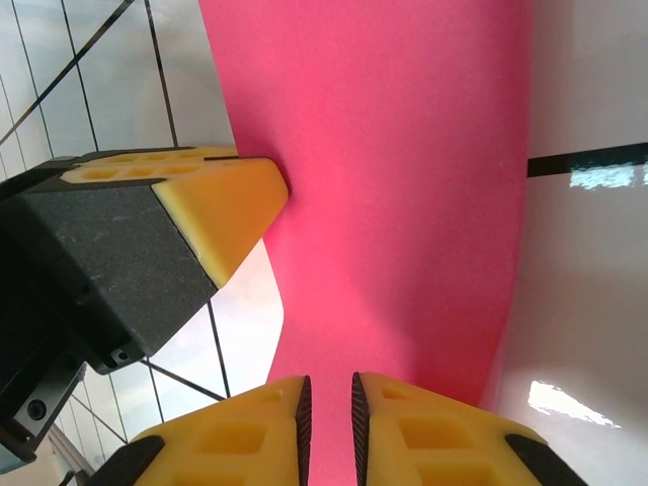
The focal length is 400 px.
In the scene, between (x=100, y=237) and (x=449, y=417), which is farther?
(x=100, y=237)

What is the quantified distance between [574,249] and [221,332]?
0.157 meters

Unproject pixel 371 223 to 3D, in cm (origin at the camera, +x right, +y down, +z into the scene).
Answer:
(1.4, -0.7, 11.6)

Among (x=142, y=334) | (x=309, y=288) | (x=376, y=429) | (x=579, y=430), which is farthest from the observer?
(x=309, y=288)

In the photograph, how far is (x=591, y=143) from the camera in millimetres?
78

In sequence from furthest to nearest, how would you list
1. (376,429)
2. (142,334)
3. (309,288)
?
(309,288) → (142,334) → (376,429)

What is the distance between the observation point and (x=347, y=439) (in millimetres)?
147

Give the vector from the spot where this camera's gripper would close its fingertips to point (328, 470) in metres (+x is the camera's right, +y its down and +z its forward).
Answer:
(0.000, 0.055, 0.066)

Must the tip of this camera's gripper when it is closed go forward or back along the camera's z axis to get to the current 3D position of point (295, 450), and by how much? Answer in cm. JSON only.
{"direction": "back", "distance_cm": 2.6}

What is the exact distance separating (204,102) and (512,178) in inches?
4.90

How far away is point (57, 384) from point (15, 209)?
0.177ft

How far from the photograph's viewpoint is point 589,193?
80 millimetres

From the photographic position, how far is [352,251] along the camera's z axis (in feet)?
0.406

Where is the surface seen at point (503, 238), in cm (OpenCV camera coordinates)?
(4.2, -0.2, 9.3)

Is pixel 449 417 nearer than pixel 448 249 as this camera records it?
Yes

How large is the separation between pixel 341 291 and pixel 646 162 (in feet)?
0.277

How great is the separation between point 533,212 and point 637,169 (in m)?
0.020

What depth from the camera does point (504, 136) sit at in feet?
0.286

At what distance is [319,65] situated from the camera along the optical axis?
0.114m

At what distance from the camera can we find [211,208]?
0.112 m

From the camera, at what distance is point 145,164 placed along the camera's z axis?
12.8 centimetres

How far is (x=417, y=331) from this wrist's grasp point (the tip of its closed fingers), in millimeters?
34

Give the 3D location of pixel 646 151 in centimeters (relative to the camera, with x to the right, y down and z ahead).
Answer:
(5.9, -1.8, 7.3)

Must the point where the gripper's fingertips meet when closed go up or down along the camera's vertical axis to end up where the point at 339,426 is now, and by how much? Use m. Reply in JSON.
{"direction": "down", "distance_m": 0.032}

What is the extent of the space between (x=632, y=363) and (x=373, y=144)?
0.077 metres

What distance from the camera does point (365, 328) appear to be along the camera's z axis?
0.128 meters
